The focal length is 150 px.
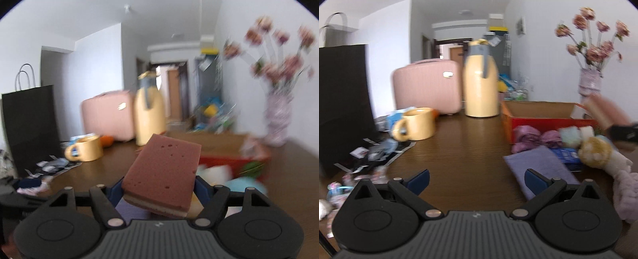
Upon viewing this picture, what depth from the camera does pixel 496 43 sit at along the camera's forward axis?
2.740 m

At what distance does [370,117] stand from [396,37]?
9.108ft

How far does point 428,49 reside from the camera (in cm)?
357.2

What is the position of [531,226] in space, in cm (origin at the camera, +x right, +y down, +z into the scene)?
(2.1, 3.7, 4.8)

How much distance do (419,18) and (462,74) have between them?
3.318m

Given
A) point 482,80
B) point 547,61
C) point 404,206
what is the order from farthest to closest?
point 547,61 > point 482,80 > point 404,206

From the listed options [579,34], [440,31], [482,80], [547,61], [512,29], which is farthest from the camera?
[440,31]

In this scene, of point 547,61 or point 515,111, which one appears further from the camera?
point 547,61

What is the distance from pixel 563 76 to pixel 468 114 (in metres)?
1.126

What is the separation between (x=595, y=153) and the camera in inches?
7.68

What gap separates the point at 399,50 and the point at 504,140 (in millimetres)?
2886

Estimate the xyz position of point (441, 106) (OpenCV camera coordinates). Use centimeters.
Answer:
(-15.0, -11.1, 60.9)

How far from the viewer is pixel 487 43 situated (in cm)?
51.5

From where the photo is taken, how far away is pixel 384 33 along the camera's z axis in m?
2.042

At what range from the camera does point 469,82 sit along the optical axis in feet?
1.828

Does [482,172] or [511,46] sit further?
[511,46]

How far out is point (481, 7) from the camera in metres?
2.729

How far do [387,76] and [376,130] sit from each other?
8.805ft

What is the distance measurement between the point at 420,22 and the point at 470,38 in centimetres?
186.9

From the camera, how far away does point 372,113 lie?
15.44 inches

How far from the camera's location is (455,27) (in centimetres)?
385.2

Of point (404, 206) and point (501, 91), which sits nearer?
point (404, 206)

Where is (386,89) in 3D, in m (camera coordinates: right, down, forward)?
(-1.813, -0.862, 2.498)
